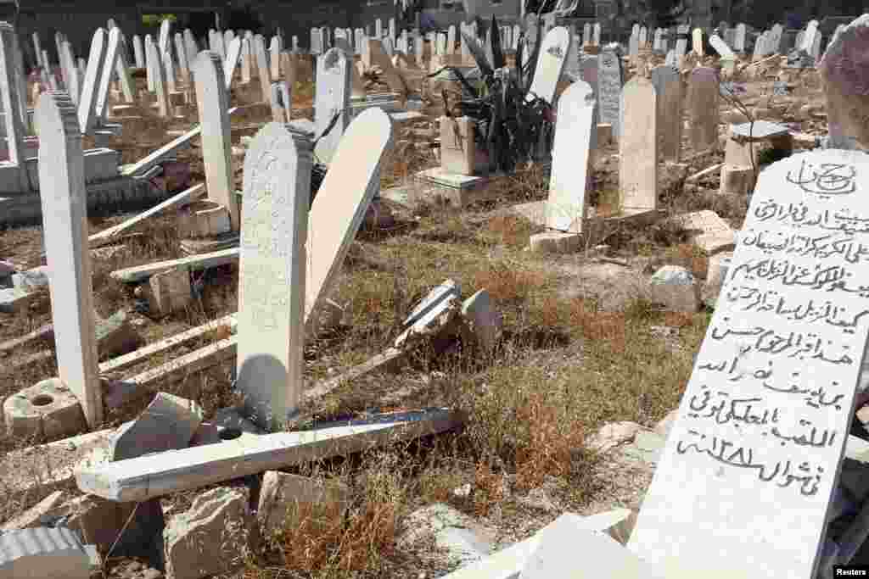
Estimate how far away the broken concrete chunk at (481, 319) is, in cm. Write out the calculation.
Opposite edges: (471, 294), (497, 344)
Real span ≈ 30.4 cm
Span in the image = √((497 − 471)² + (344 − 294)²) = 56 px
Focal length ≈ 760 px
Distance = focal length × real span ÷ span in the image = 760 × 30.4 ÷ 56 = 412.6 cm
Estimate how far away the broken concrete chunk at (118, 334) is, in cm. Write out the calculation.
Opposite edges: (97, 351), (138, 332)
Real span ≈ 25.2 cm
Span in the image = √((138 − 97)² + (351 − 332)²) = 45 px
Distance = focal length × real span ÷ span in the image = 760 × 25.2 ÷ 45 = 425.6 cm
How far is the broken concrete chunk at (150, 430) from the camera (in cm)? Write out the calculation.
Opposite edges: (109, 439), (202, 421)
Real span ≈ 36.3 cm
Span in the image = √((202 − 109)² + (439 − 421)²) = 95 px
Distance = focal length × real span ÷ span in the image = 760 × 36.3 ÷ 95 = 290.4 cm
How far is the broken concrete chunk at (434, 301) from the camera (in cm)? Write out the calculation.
Opposite edges: (403, 323), (459, 289)
Real span ≈ 37.0 cm
Span in the image = √((459 − 403)² + (323 − 289)²) = 66 px
Distance = focal length × real span ÷ span in the image = 760 × 37.0 ÷ 66 = 426.1 cm
